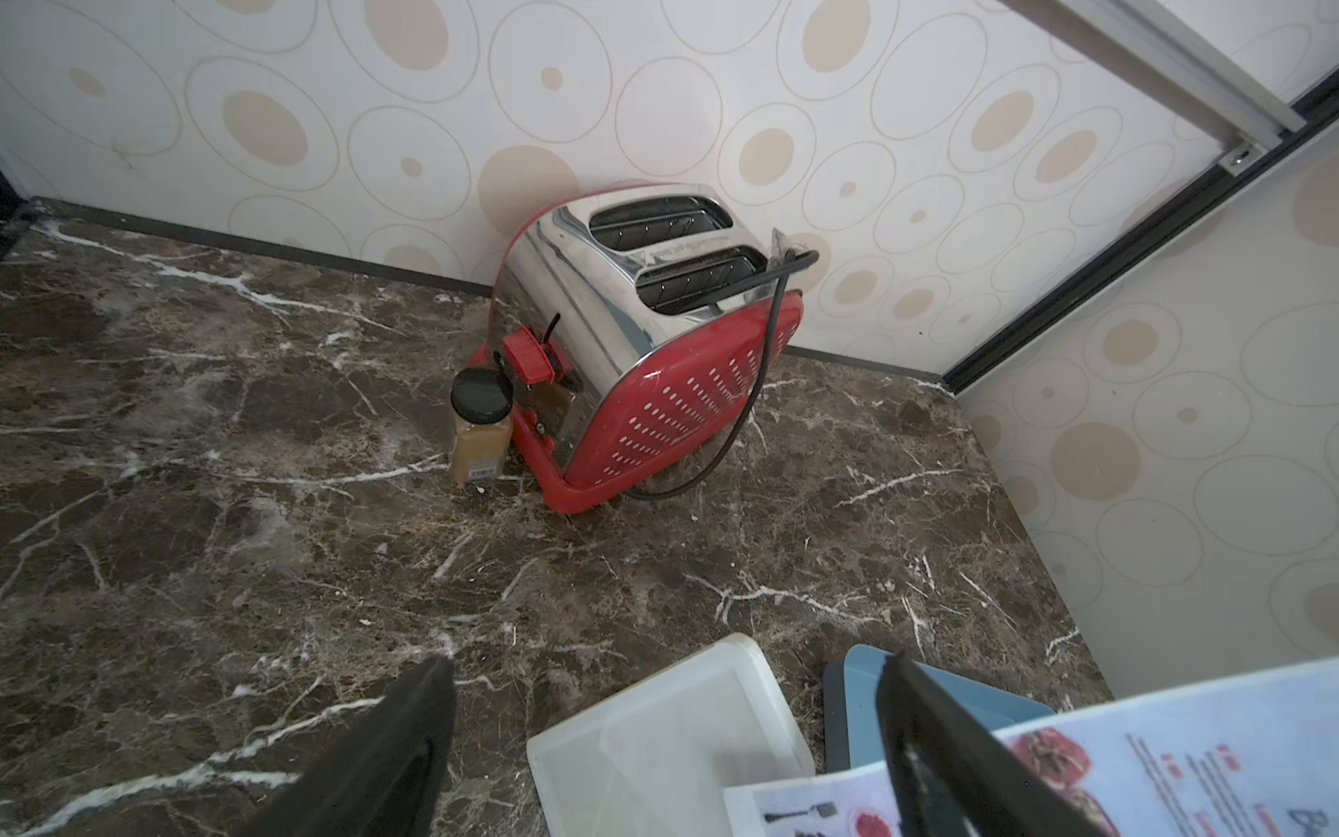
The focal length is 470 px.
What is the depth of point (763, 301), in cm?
37.6
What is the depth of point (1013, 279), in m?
0.687
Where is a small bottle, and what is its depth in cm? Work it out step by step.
Pixel: (481, 388)
Edge pixels: (455, 425), (511, 425)
Apparent span = 511 - 455 = 56 px
Actual span: about 3.9 cm
Distance from the camera = focal length * actual span / apparent span = 470 * 3.9 / 56 = 32.7 cm
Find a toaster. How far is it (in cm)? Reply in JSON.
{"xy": [634, 286], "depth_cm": 32.9}
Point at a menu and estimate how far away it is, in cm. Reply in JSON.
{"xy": [1206, 759], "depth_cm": 13.1}
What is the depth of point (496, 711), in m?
0.335
